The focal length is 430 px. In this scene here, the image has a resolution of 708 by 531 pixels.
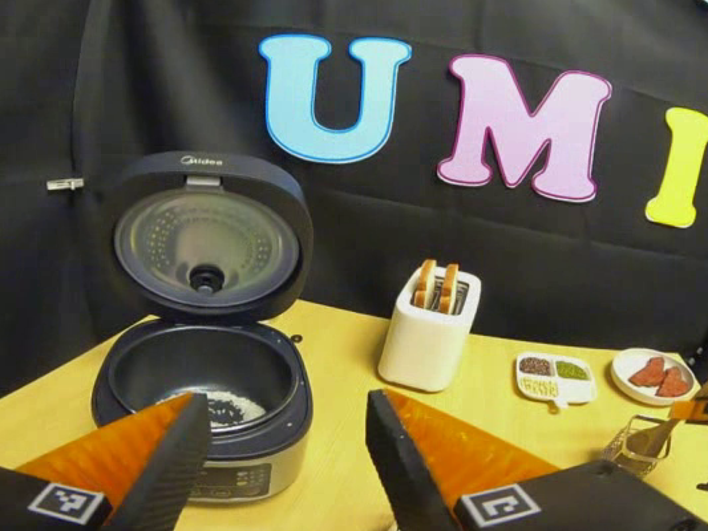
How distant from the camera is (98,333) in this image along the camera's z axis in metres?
1.08

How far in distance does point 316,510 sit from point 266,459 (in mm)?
146

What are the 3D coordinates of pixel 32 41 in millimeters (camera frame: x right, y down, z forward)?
(-763, -582, 675)

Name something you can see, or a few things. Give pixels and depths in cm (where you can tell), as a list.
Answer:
- holder (631, 445)
- rice cooker (249, 361): 51.3 cm

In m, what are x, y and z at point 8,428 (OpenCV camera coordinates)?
(-0.442, 0.277, 0.397)

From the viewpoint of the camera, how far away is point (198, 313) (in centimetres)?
49.5

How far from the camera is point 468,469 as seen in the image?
0.10 meters

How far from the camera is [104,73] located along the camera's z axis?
88.7 centimetres

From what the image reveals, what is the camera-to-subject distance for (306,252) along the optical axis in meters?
0.46

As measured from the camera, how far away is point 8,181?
74.9 centimetres

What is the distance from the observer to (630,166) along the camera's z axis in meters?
0.78

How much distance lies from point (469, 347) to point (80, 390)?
2.350 ft

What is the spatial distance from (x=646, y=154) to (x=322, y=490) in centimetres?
93.8

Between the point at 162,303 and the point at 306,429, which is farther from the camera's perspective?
the point at 162,303

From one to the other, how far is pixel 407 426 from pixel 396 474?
2.0cm

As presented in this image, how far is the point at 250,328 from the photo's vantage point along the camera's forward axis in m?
0.52

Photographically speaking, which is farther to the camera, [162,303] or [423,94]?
[423,94]

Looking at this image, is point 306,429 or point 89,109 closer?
point 306,429
